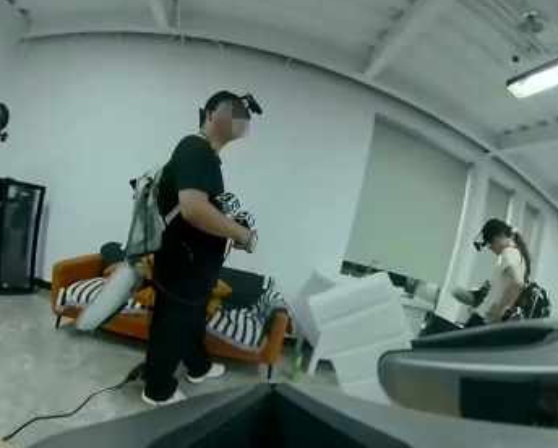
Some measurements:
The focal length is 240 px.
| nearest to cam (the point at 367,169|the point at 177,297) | the point at 177,297 |
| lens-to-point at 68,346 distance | 1.18 meters |
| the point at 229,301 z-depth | 1.95 meters |
